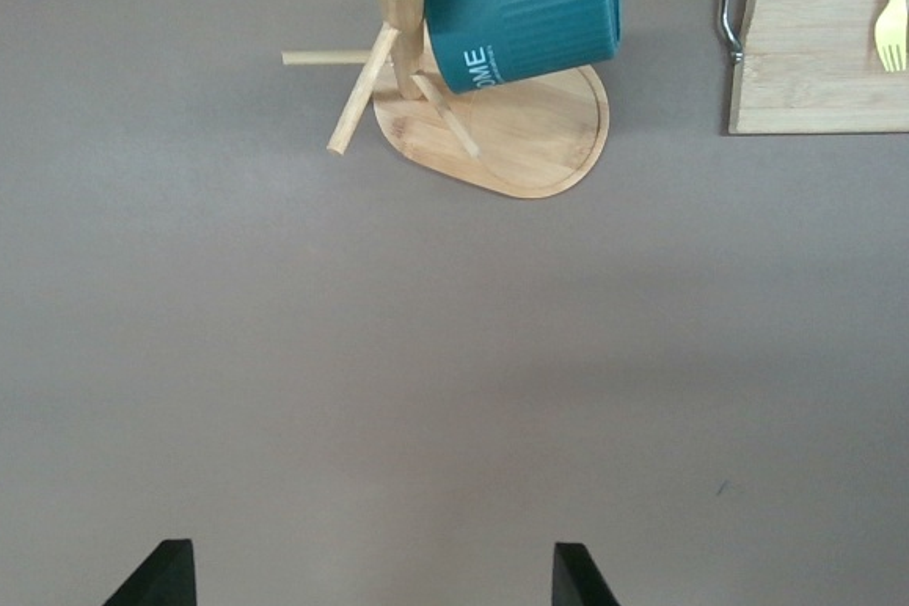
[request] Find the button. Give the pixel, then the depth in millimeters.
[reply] I'd need a view that shows the button, and this one doesn't.
